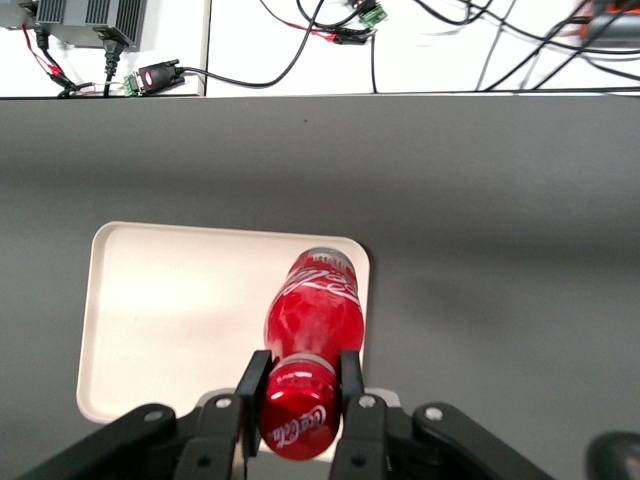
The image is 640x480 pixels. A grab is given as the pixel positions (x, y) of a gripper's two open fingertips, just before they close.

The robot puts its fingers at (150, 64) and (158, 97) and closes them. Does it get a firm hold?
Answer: Yes

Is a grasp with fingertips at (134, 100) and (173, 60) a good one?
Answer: No

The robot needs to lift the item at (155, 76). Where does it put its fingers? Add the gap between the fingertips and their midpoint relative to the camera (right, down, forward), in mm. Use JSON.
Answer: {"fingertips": [[149, 107], [158, 54]], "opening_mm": 75, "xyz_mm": [-234, -220, 525]}

